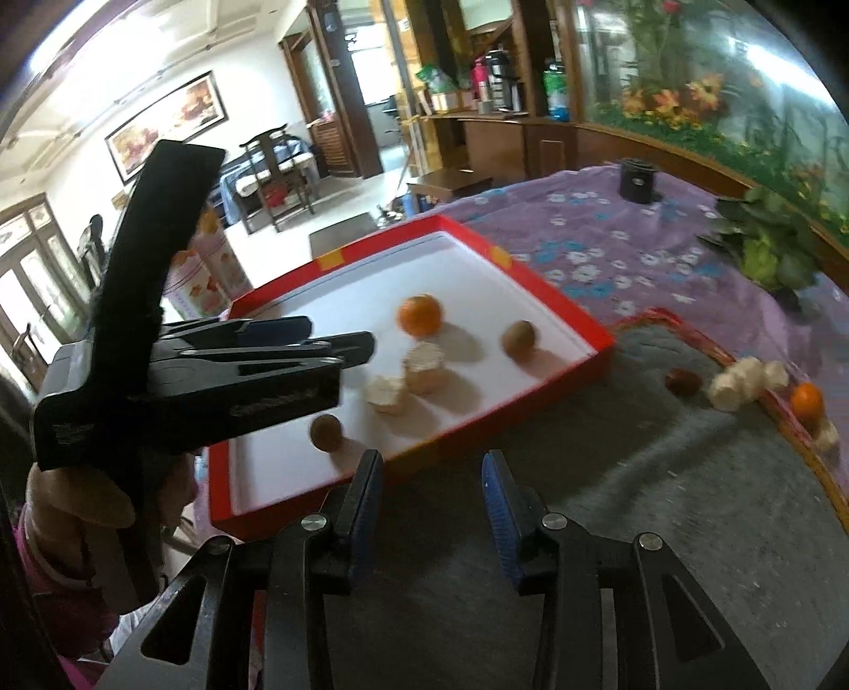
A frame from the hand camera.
I'm curious how wide the beige chunk seen at (425, 374) is. Roughly is fine.
Answer:
24mm
How far does the camera sit from the orange seen at (419, 315)?
A. 670mm B. 128mm C. 223mm D. 386mm
Answer:
C. 223mm
